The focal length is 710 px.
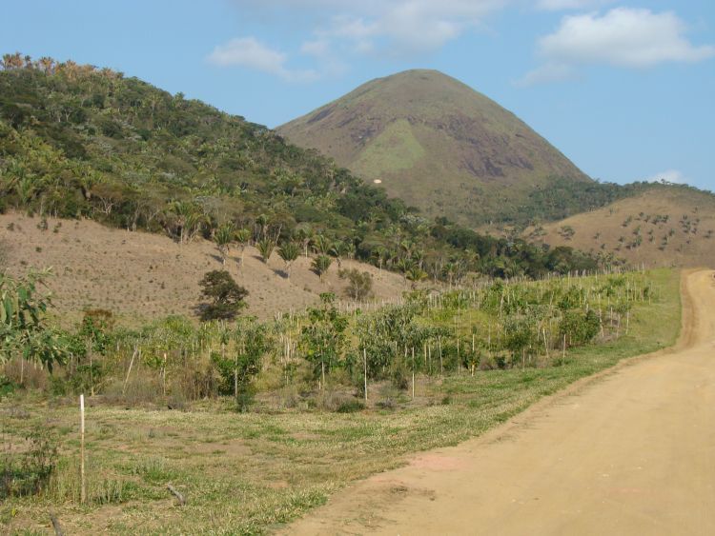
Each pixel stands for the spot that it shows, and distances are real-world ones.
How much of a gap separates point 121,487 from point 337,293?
6545cm

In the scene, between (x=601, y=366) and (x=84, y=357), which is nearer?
(x=601, y=366)

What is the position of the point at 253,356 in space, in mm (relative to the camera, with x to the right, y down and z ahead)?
(-3951, 3356, 26688)

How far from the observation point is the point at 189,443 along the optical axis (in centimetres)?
1594

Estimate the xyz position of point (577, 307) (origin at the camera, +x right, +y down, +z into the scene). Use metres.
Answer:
(13.83, 2.46, 44.38)

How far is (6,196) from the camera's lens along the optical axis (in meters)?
63.1

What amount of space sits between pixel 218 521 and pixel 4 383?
12.4ft

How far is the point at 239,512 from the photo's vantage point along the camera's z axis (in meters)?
9.37

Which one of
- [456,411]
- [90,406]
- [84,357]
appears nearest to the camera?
[456,411]

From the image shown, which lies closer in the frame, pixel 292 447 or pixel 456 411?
pixel 292 447

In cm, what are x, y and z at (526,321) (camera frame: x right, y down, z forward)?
(809, 255, 3372)

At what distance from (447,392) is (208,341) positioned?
16918 mm

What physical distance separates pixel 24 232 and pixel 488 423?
55774 mm

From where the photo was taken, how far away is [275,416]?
20.6 m

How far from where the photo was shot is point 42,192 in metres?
65.2

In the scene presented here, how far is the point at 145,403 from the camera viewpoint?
2409 centimetres

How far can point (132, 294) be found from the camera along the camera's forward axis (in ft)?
191

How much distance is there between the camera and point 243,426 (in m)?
18.1

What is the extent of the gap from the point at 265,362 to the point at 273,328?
7974 millimetres

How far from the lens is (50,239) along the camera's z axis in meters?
61.4

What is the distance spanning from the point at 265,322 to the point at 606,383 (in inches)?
1217

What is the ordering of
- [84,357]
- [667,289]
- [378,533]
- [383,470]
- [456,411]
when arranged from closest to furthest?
1. [378,533]
2. [383,470]
3. [456,411]
4. [84,357]
5. [667,289]

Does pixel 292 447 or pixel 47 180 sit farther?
pixel 47 180
